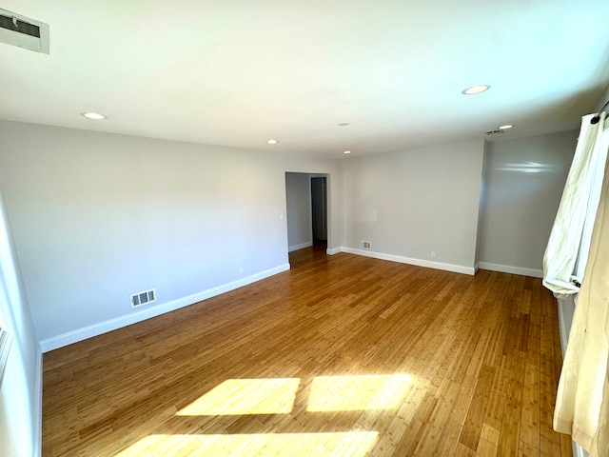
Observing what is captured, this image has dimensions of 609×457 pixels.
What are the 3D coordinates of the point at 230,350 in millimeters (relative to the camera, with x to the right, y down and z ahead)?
(-796, 1320, 2607)

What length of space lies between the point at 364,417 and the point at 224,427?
103 cm

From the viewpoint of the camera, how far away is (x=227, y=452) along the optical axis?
1.58 m

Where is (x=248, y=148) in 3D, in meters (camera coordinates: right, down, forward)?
(-0.95, -1.37, 4.11)

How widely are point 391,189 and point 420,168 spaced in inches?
28.2

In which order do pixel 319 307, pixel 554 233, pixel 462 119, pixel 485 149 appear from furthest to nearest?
pixel 485 149, pixel 319 307, pixel 462 119, pixel 554 233

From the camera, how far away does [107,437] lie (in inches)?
67.1

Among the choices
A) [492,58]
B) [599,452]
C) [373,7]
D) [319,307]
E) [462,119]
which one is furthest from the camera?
[319,307]

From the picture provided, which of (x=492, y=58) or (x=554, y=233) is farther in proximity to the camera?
(x=554, y=233)

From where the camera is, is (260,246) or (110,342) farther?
(260,246)

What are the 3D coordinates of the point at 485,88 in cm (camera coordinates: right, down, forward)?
(136, -105, 181)

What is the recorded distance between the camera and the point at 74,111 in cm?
208

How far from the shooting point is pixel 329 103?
2.03 m

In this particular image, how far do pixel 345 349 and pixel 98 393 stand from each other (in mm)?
2273

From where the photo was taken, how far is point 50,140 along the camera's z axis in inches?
98.5

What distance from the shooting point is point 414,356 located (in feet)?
8.02

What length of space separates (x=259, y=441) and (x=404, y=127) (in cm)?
335

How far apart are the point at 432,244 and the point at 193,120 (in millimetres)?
4689

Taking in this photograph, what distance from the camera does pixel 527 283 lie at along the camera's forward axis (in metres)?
4.05

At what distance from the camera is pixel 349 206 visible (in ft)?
20.2

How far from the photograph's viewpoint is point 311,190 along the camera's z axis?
7.50 metres

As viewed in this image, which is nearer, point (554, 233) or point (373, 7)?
point (373, 7)

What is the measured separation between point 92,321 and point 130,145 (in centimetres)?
218
